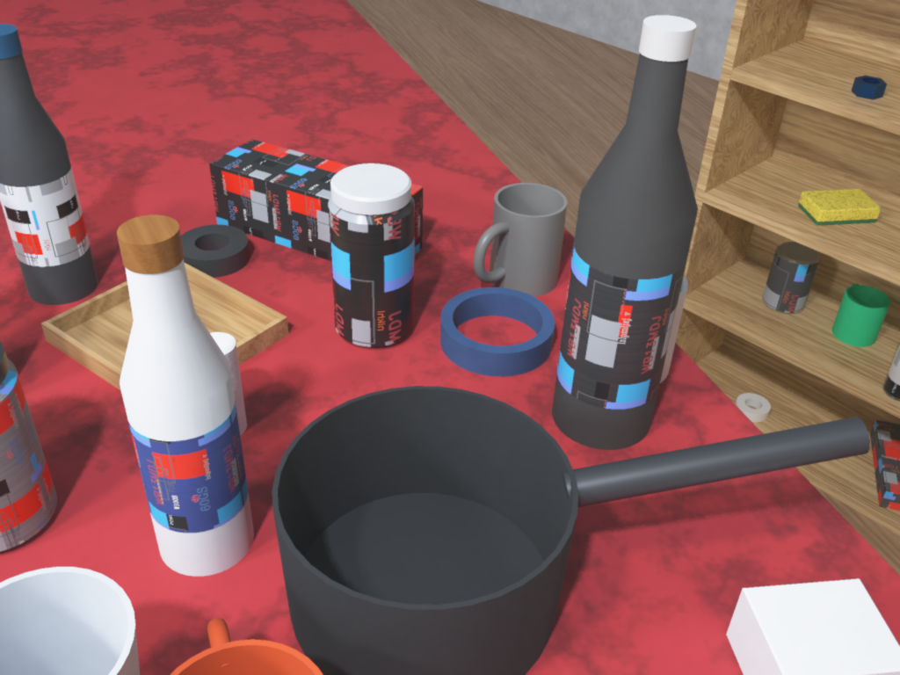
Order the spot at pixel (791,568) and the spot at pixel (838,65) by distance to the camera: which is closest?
spot at pixel (791,568)

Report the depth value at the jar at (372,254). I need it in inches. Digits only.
27.5

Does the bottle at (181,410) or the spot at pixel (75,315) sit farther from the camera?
spot at pixel (75,315)

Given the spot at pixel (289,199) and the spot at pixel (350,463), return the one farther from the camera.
spot at pixel (289,199)

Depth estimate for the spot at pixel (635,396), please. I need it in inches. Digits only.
25.3

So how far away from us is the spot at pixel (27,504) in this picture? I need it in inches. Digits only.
22.3

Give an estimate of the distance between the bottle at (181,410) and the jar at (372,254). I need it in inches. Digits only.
9.9

